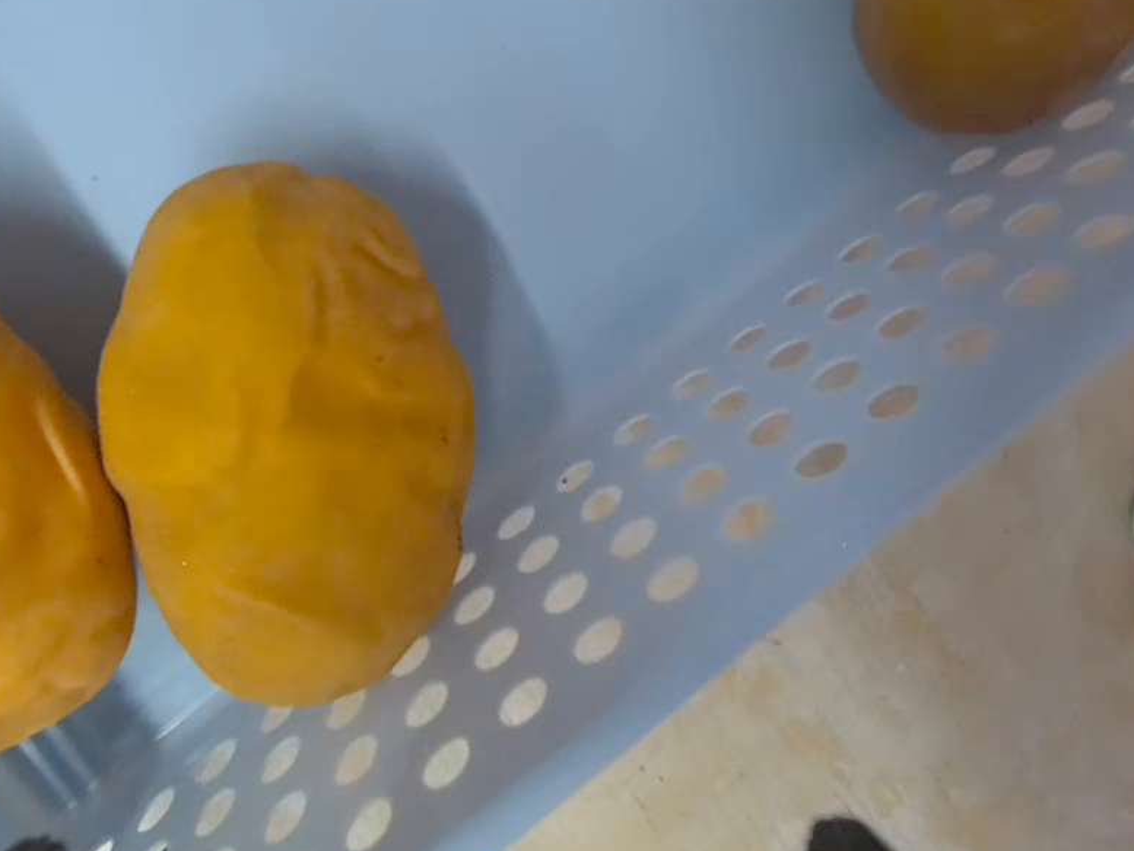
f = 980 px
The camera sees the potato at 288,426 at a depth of 15.3 cm.
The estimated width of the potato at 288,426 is 6.1 cm.
